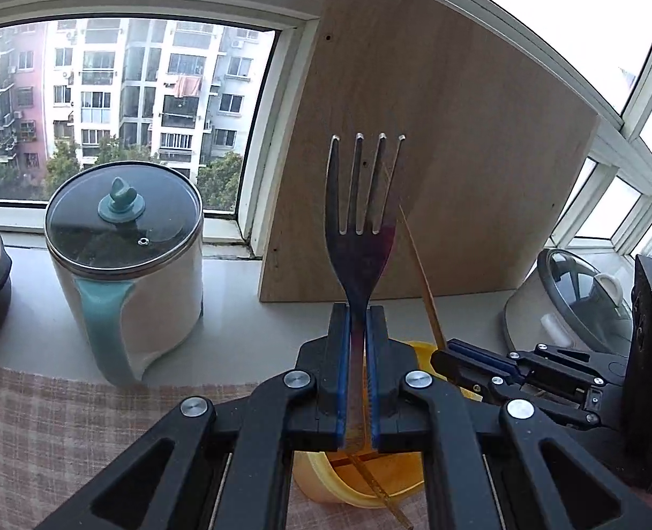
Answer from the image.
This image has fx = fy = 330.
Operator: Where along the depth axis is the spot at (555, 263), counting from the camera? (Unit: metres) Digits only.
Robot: 0.470
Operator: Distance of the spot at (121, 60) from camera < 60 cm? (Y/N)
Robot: Y
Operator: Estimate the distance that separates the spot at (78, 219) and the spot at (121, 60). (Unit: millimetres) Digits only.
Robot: 211
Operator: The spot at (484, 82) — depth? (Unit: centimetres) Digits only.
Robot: 32.3
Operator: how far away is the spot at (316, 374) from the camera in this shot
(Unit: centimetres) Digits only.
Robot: 8.7
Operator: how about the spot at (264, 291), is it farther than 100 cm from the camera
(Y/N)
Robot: N
